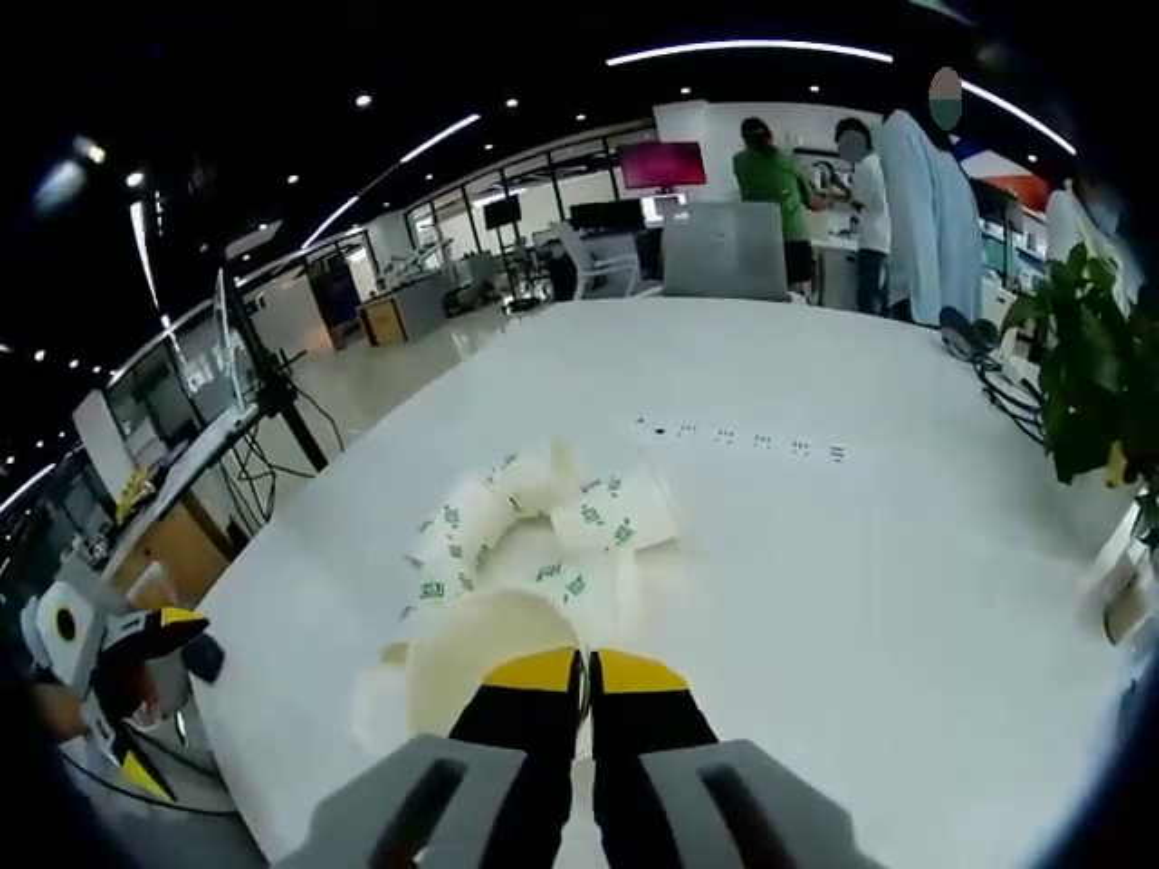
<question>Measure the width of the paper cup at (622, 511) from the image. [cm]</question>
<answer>To fit around the paper cup at (622, 511), the fingers should spread 4.9 cm.</answer>
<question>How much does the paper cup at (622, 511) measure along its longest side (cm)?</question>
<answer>The length of the paper cup at (622, 511) is about 8.1 cm.</answer>
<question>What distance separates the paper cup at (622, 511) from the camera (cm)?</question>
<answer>Measured from the camera, the paper cup at (622, 511) is 26.7 cm away.</answer>
